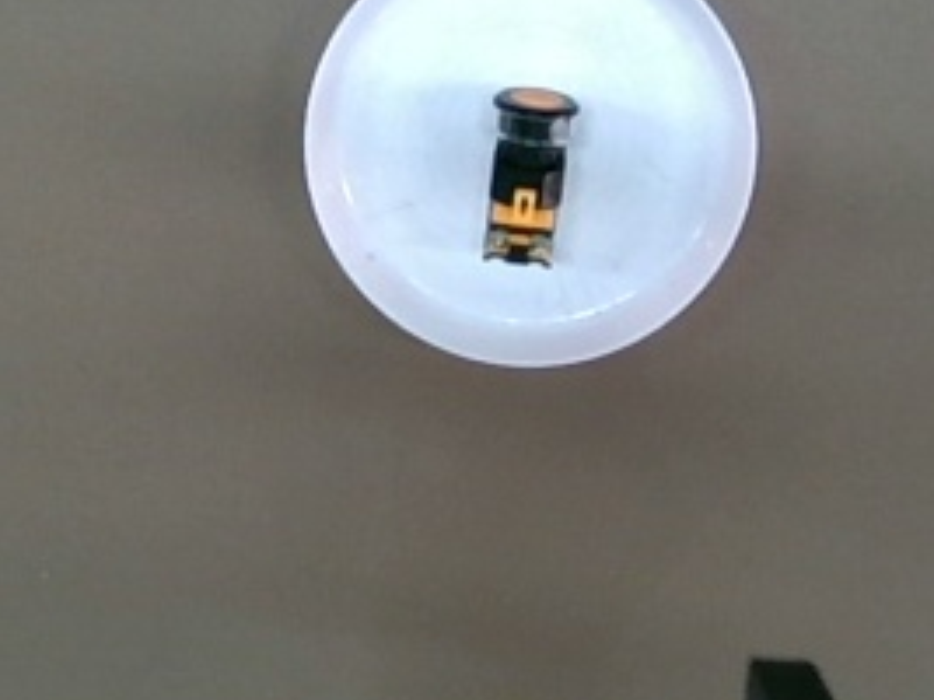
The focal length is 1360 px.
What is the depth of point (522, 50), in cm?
55.5
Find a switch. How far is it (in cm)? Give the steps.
Location: (529, 169)
Endpoints: (523, 264), (536, 90)
Size in pixels = √((536 - 523)² + (264 - 90)²) = 174 px
Real size ≈ 7.1 cm
Depth = focal length × real size / size in pixels = 1360 × 7.1 / 174 = 55.5 cm
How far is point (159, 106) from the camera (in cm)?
58.0
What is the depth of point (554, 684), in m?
0.620
